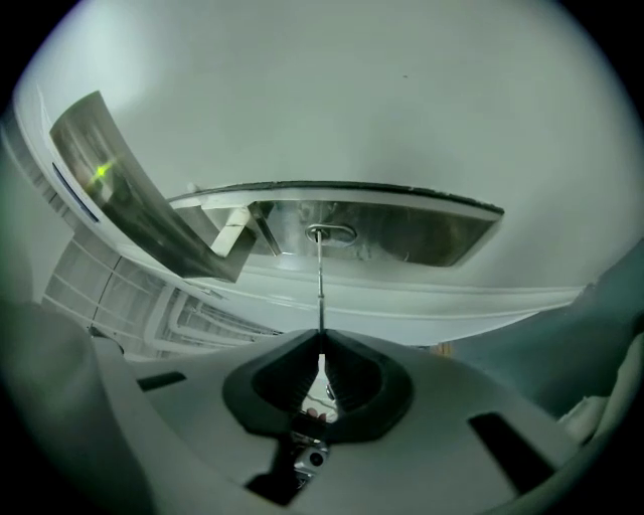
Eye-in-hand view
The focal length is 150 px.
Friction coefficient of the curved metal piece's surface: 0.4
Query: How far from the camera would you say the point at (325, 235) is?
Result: 10.9 centimeters
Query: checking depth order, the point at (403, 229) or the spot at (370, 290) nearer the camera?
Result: the point at (403, 229)
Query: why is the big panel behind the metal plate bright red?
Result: It isn't red, it's pale whitish-grey.
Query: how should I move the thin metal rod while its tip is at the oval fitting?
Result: Keep it straight and move slowly along its axis, avoiding side load so it doesn't bend.
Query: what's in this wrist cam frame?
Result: A fisheye view of a pale surface with a metal plate and a curved metal handle-like piece, with a thin metal rod from the gripper reaching to an oval fitting on the plate.
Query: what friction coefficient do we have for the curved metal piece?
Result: It's given as 0.4.
